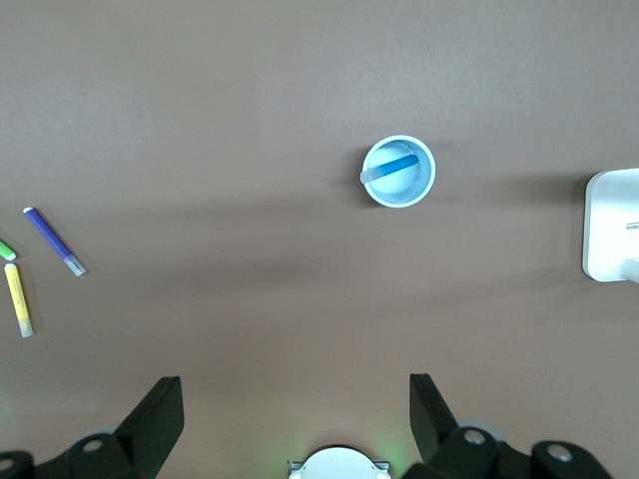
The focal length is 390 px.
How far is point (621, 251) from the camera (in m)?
0.573
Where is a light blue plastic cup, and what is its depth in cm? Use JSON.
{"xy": [404, 187], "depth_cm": 57.4}
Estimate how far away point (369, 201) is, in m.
0.589
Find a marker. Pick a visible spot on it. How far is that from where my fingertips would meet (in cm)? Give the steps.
Where the fingertips would meet: at (296, 381), depth ≈ 16.4 cm
Marker: at (38, 222), depth ≈ 61.3 cm
Ahead = object depth − fingertip depth = 61.3 − 16.4 = 44.9 cm
Right of the fingertips ≈ -44.3 cm
Down from the fingertips ≈ -9.0 cm
Straight-line distance = √(ahead² + right² + down²) = √(44.9² + (-44.3)² + (-9.0)²) = 63.7 cm
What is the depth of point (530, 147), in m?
0.556
